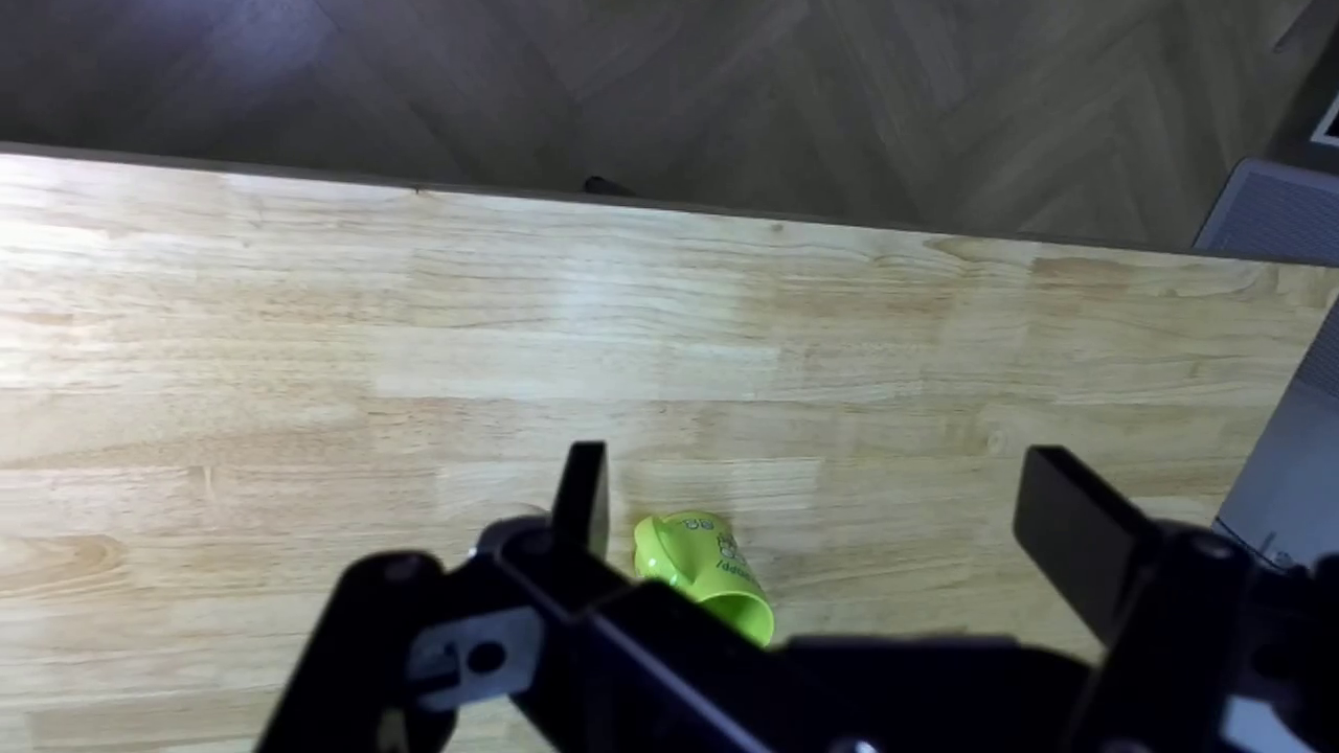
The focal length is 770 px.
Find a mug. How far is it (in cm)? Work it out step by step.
Position in the image: (685, 555)
Edges: (638, 522), (762, 594)
Apparent span = √((762 - 638)² + (594 - 522)²) = 143 px
Actual span ≈ 10.2 cm
Depth = focal length × actual span / apparent span = 770 × 10.2 / 143 = 54.9 cm
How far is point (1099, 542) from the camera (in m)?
0.13
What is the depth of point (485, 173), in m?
1.11
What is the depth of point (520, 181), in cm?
112.5
